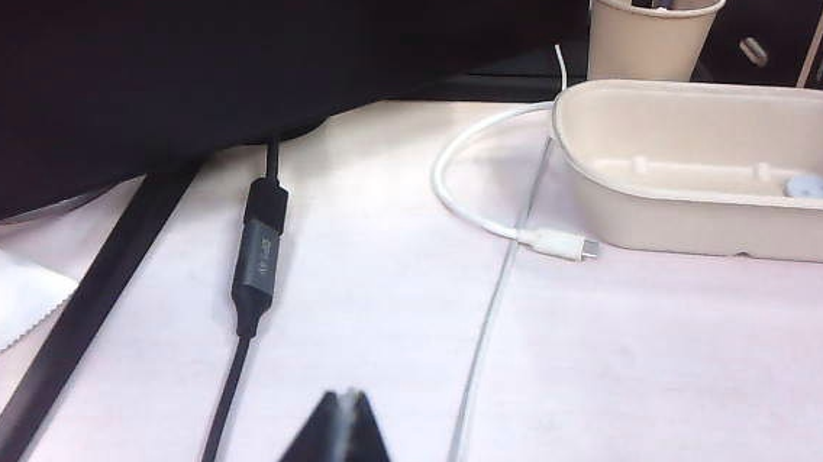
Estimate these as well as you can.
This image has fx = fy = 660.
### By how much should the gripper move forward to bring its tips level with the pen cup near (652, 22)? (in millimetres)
294 millimetres ahead.

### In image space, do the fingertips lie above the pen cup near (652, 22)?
No.

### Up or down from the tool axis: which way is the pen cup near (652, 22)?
It's down in the gripper's frame.

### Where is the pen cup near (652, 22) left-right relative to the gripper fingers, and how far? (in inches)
About 5.5 inches to the right.

